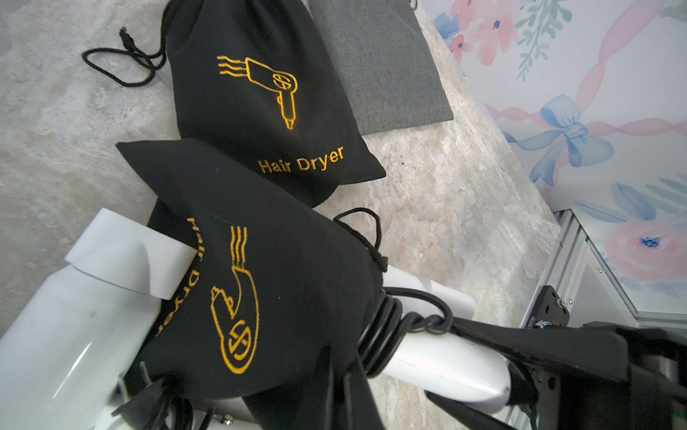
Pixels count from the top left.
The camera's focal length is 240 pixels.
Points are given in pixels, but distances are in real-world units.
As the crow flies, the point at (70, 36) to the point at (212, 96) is 16 cm.
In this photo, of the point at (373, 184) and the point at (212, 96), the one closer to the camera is the point at (212, 96).
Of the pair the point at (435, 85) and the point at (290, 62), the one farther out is the point at (435, 85).
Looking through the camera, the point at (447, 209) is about 38 cm away.
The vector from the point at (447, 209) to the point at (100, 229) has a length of 40 cm.
